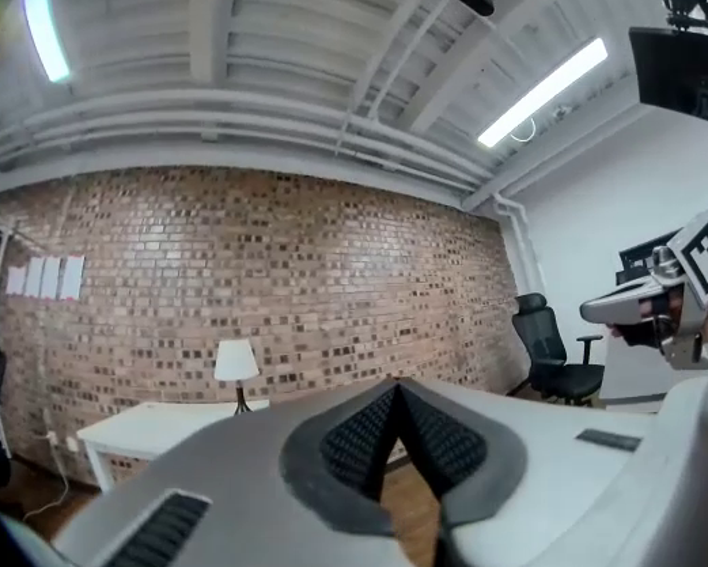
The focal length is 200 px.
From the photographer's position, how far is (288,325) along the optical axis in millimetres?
1247

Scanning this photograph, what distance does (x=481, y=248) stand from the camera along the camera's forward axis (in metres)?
2.091

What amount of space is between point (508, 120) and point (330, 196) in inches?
57.05

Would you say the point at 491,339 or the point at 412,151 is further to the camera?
the point at 491,339

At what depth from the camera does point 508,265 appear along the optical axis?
7.344 feet

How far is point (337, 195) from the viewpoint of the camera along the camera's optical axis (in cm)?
158.5

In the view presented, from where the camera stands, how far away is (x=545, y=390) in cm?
95.8

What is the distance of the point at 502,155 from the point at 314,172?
2.191 metres

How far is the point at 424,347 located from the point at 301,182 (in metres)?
1.620

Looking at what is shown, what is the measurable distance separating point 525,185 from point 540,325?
147.4 centimetres

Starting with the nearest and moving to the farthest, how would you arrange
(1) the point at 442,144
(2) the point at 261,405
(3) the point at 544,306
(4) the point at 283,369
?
(2) the point at 261,405 → (4) the point at 283,369 → (3) the point at 544,306 → (1) the point at 442,144

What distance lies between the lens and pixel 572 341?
1.478 meters

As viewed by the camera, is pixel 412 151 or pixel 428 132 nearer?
pixel 412 151

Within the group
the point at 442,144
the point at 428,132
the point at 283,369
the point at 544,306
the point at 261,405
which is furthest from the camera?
the point at 442,144

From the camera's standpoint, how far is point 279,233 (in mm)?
1358

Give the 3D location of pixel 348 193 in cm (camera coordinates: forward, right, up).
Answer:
(162.6, -5.8, 74.6)

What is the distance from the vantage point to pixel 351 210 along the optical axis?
1597 mm

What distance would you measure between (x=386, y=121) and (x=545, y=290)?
239.3 cm

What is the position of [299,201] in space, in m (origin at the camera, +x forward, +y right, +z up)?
(1.461, -0.414, 0.602)

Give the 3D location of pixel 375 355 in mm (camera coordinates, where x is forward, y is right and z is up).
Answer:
(1380, 144, -504)

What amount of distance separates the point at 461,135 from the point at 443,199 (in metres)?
0.719

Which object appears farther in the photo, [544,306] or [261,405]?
[544,306]

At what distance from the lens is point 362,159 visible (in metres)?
1.758
